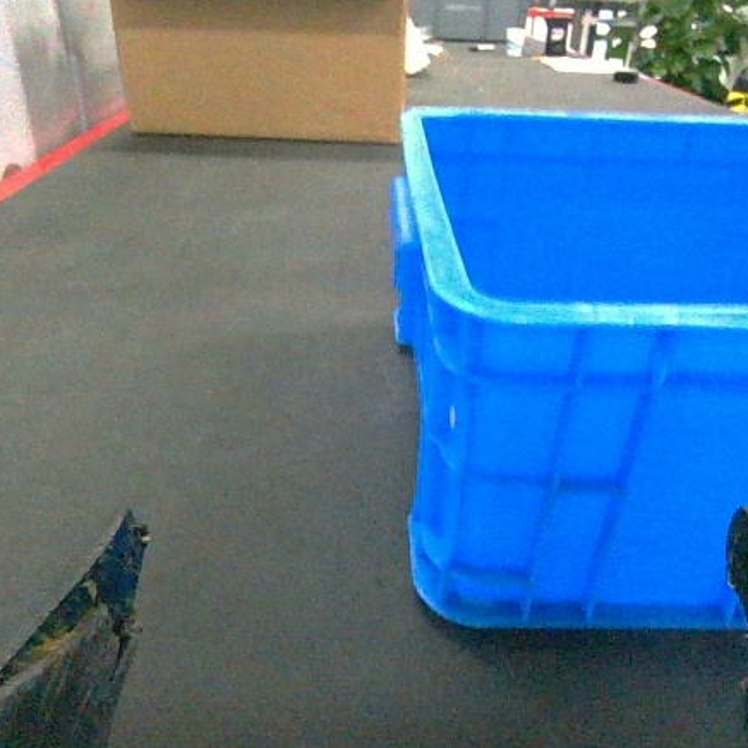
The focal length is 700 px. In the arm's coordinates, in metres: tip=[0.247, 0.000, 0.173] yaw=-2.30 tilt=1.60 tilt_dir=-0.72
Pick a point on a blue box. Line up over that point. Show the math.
Blue box: at (654, 314)
Going straight down, the gripper lands: below the picture
Error right in the picture ≈ 0.081 m
Error up in the picture ≈ 0.130 m
Picture right, in the arm's axes = (cos(yaw), sin(yaw)) = (cos(-2.30), sin(-2.30)) = (-0.666, -0.746)
Picture up, in the arm's axes = (-sin(yaw), cos(yaw)) = (0.746, -0.666)
Move = error right · picture right + error up · picture up = 0.081 · (-0.666, -0.746) + 0.130 · (0.746, -0.666) = (0.043, -0.147) m
New position = tip + move = (0.247, 0.000) + (0.043, -0.147) = (0.290, -0.147) m
Distance to move = √(0.043² + (-0.147)²) = 0.153 m
Lined up before the move (within 0.02 m)? 0.153 ≥ 0.02, so no
